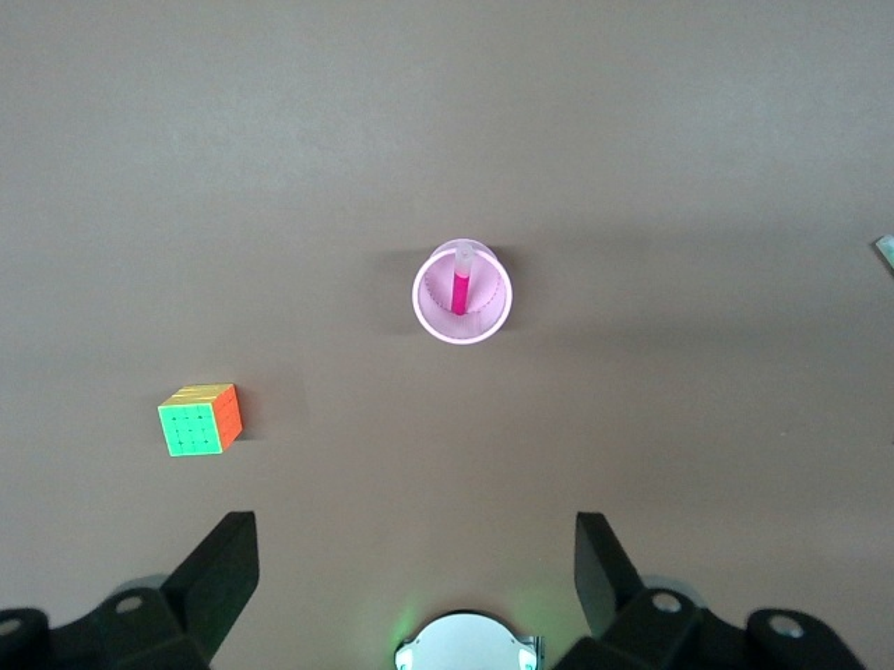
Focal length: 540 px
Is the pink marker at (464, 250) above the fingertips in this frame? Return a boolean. True
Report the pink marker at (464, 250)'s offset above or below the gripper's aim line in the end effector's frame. 11.4 centimetres up
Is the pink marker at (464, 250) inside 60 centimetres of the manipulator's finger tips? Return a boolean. True
